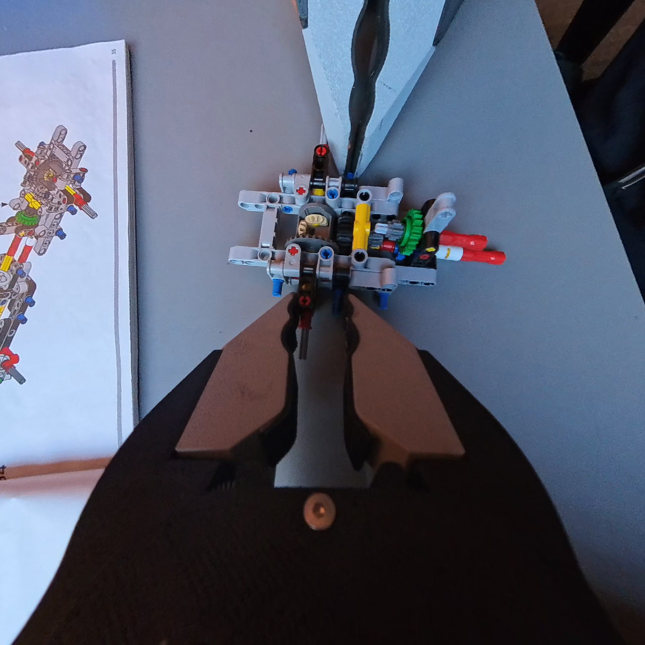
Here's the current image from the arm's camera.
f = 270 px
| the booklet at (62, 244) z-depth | 156 mm |
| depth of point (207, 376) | 83 mm |
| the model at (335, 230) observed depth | 145 mm |
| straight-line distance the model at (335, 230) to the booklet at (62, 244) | 157 mm |
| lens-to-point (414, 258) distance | 137 mm |
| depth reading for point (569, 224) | 159 mm |
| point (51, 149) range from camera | 165 mm |
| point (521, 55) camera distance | 173 mm |
